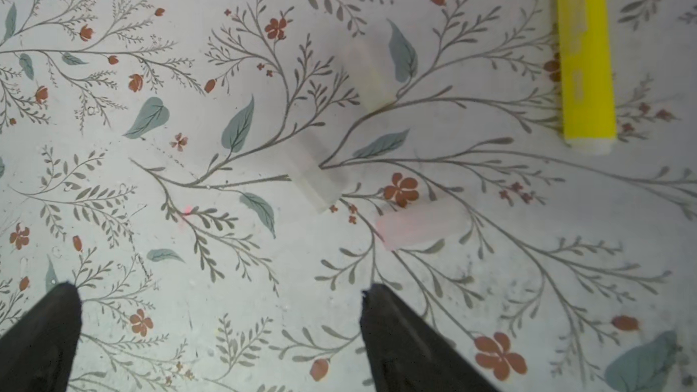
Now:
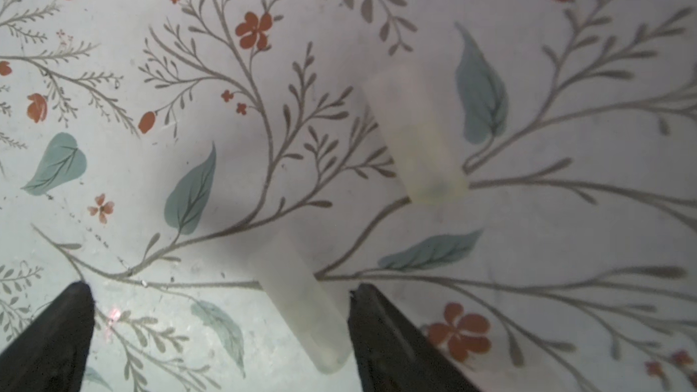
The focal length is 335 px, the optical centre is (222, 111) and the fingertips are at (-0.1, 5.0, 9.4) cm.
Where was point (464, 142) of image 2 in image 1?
[396, 81]
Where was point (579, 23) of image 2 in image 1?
[449, 16]
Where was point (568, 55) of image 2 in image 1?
[445, 32]
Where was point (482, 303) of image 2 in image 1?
[412, 170]
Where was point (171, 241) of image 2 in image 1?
[225, 158]
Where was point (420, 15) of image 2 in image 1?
[368, 15]
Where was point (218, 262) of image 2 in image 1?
[256, 167]
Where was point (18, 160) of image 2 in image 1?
[121, 117]
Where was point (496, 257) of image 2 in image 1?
[417, 143]
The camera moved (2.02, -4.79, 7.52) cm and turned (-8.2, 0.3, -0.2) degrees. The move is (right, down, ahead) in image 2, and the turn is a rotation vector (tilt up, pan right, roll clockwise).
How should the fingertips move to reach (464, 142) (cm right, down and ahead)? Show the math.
Match in image 1: (396, 81)
Lens distortion: small
Corrected for the turn = (396, 81) rotated by (8.2, -0.3, 0.2) degrees = (398, 32)
Parallax in y = 32 − 142 = -110 px
Pixels from centre = 32 − 111 = -79 px
Depth = (focal length × move down − pixels from centre × move ahead) / parallax = (335 × (-4.79) − (-79) × 7.52) / (-110) = (-1604.65 − (-594.08)) / (-110) = -1010.57 / (-110) = 9.2 cm
Right of the camera = (x − centre x) × depth / focal length = (464 − 222) × 9.2 / 335 = 6.6 cm
Down from the camera = (y − centre y) × depth / focal length = (142 − 111) × 9.2 / 335 = 0.9 cm
From the fingertips = (right, down, depth) − fingertips = (6.6, 0.9, 9.2) − (-0.1, 5.0, 9.4) = (6.7, -4.1, -0.2) cm
Would closing now pinch that exact spot? no
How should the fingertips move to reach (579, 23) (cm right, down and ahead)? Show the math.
Match in image 1: (449, 16)
Lens distortion: small
Corrected for the turn = (449, 16) rotated by (8.2, -0.3, 0.2) degrees = (459, -37)
Parallax in x = 459 − 579 = -120 px
Pixels from centre = 459 − 222 = 237 px
Depth = (focal length × move right − pixels from centre × move ahead) / parallax = (335 × 2.02 − 237 × 7.52) / (-120) = (676.7 − 1782.24) / (-120) = -1105.54 / (-120) = 9.2 cm
Right of the camera = (x − centre x) × depth / focal length = (579 − 222) × 9.2 / 335 = 9.8 cm
Down from the camera = (y − centre y) × depth / focal length = (23 − 111) × 9.2 / 335 = -2.4 cm
From the fingertips = (right, down, depth) − fingertips = (9.8, -2.4, 9.2) − (-0.1, 5.0, 9.4) = (9.9, -7.4, -0.2) cm
Would closing now pinch that exact spot? no
